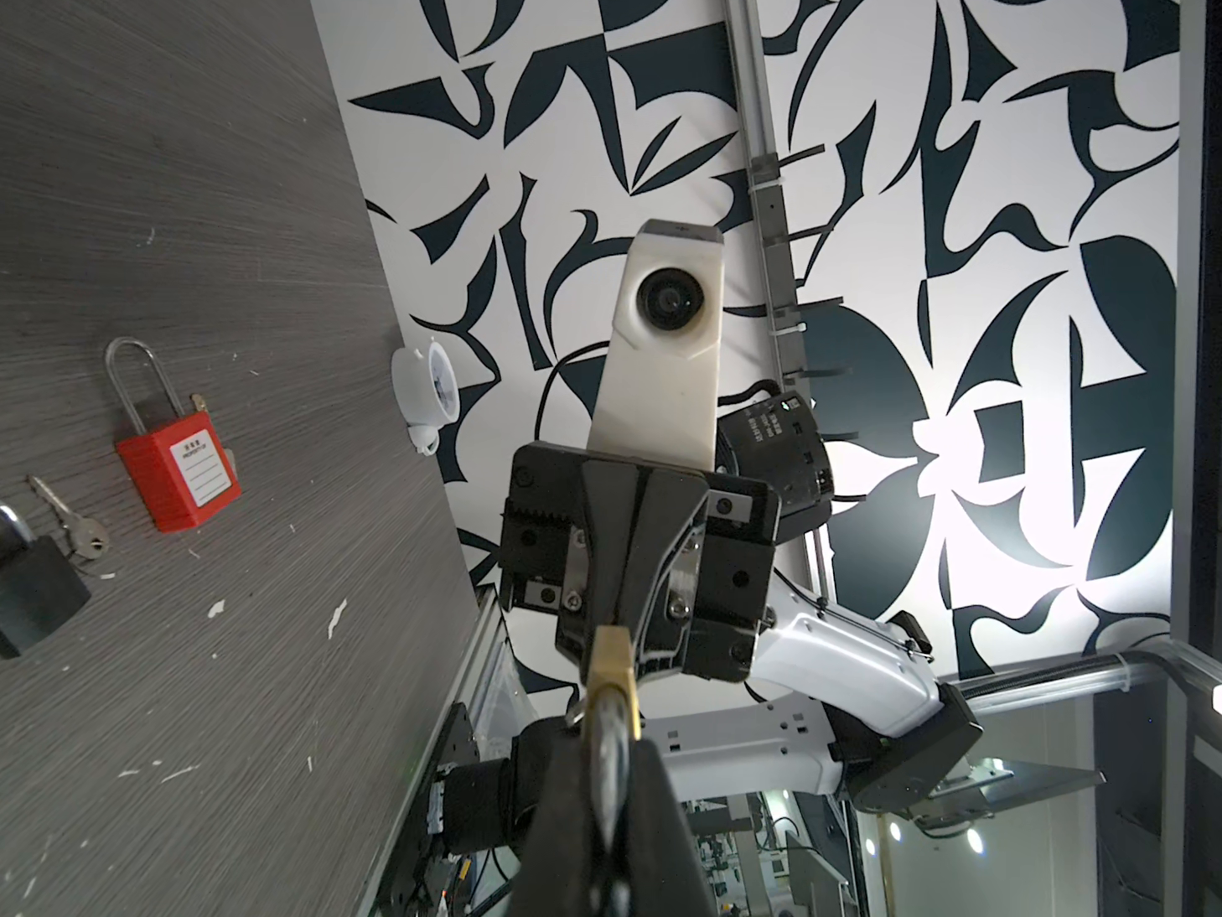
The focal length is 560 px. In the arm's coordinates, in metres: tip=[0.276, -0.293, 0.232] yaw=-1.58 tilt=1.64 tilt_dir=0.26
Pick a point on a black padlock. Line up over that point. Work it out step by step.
Black padlock: at (25, 591)
Spot straight below the gripper: left of the picture
Error right in the picture ~ -0.037 m (measured in the arm's xy plane; from this camera angle, the point appears right of the landing spot)
Error up in the picture ~ 0.108 m
Picture right, in the arm's axes = (cos(yaw), sin(yaw)) = (cos(-1.58), sin(-1.58)) = (-0.009, -1.000)
Picture up, in the arm's axes = (-sin(yaw), cos(yaw)) = (1.000, -0.009)
Move = error right * picture right + error up * picture up = -0.037 * (-0.009, -1.000) + 0.108 * (1.000, -0.009) = (0.108, 0.036) m
Goal = tip + move = (0.276, -0.293) + (0.108, 0.036) = (0.384, -0.257) m
Length of the move = sqrt(0.108**2 + 0.036**2) = 0.114 m
Lined up before the move (within 0.02 m)? 0.114 >= 0.02, so no
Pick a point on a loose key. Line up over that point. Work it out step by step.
Loose key: at (73, 522)
Spot straight below the gripper: left of the picture
Error right in the picture ~ -0.052 m (measured in the arm's xy plane; from this camera angle, the point appears right of the landing spot)
Error up in the picture ~ 0.143 m
Picture right, in the arm's axes = (cos(yaw), sin(yaw)) = (cos(-1.58), sin(-1.58)) = (-0.009, -1.000)
Picture up, in the arm's axes = (-sin(yaw), cos(yaw)) = (1.000, -0.009)
Move = error right * picture right + error up * picture up = -0.052 * (-0.009, -1.000) + 0.143 * (1.000, -0.009) = (0.143, 0.051) m
Goal = tip + move = (0.276, -0.293) + (0.143, 0.051) = (0.419, -0.242) m
Length of the move = sqrt(0.143**2 + 0.051**2) = 0.152 m
Lined up before the move (within 0.02 m)? 0.152 >= 0.02, so no
